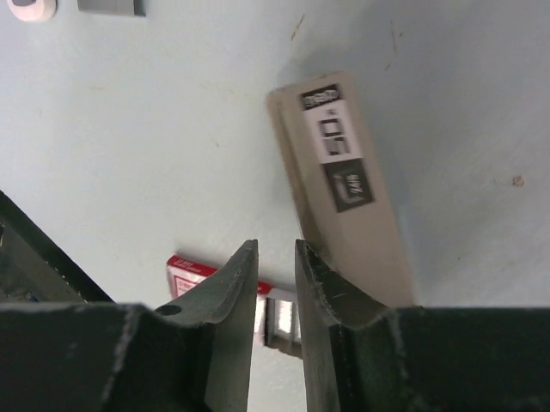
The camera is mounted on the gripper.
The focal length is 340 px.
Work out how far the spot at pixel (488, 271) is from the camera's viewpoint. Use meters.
0.137 m
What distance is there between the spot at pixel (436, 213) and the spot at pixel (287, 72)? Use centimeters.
8.5 cm
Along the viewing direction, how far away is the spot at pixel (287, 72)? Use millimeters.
141 mm
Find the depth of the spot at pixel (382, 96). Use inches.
5.1 in
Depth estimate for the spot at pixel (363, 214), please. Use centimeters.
11.5 cm
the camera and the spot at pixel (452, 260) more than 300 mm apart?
no
